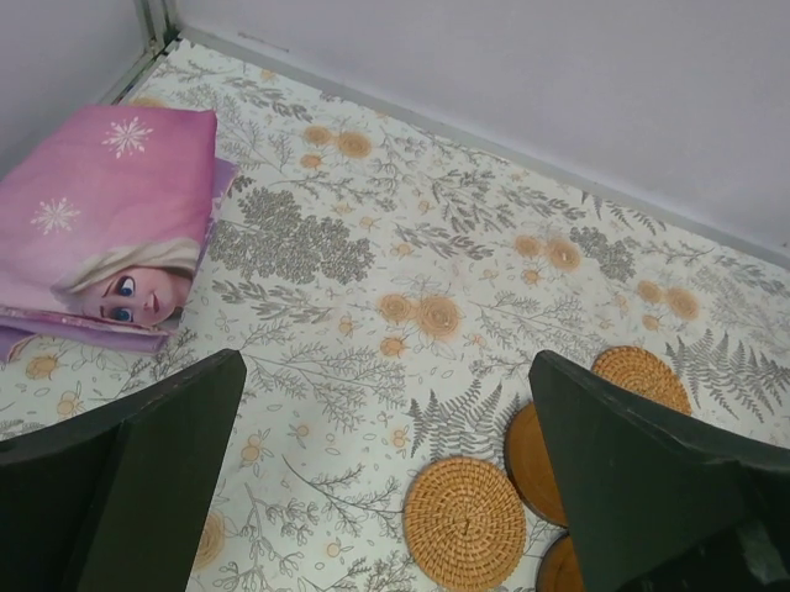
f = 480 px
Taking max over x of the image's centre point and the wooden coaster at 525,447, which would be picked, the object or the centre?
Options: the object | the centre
the object
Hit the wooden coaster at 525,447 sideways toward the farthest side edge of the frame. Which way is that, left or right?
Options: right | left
left
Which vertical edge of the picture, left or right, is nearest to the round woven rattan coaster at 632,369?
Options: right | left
right
